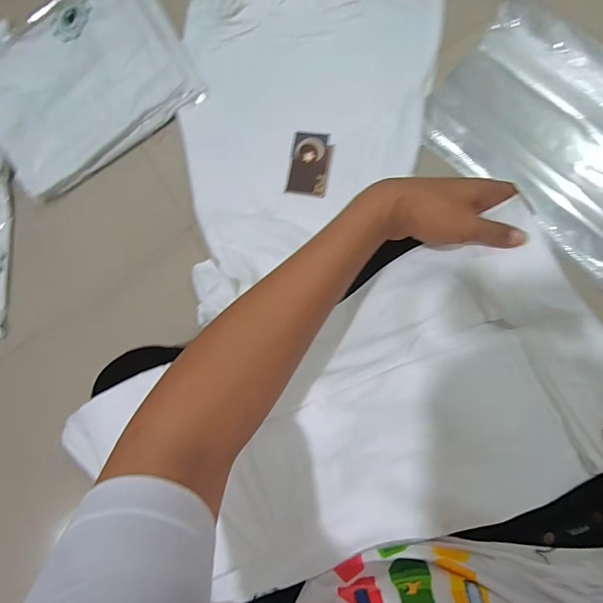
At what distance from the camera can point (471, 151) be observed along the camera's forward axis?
0.550 meters

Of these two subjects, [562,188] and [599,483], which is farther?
[562,188]

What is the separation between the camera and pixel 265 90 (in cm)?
62.6

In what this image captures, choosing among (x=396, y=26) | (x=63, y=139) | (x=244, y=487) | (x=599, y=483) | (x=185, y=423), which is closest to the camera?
(x=185, y=423)

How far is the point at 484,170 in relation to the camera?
54.9 centimetres

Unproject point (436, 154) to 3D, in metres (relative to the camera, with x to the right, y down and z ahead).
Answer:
(0.193, -0.209, 0.572)

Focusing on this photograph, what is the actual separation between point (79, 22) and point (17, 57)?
4.63 inches

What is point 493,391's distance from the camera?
1.173 ft

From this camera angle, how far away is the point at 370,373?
39.6 cm

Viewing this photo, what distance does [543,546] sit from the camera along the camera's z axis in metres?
0.321

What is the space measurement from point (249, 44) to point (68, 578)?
68.1 cm

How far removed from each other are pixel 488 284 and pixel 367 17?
46.3cm

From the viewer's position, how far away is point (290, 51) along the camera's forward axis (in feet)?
2.053

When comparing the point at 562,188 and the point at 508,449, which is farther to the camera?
the point at 562,188

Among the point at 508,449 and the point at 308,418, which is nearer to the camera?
the point at 508,449

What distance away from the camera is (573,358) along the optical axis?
356mm

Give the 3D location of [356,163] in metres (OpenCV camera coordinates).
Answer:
(0.083, -0.203, 0.597)

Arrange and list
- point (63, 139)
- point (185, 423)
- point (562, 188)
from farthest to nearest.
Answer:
point (63, 139) > point (562, 188) > point (185, 423)

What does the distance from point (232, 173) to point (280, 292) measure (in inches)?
14.27

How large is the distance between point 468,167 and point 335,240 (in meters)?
0.339

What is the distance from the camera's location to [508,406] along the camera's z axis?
355 millimetres

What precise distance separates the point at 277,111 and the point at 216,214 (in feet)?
0.605

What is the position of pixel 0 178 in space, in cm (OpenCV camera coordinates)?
(-50.2, -20.7, 70.9)
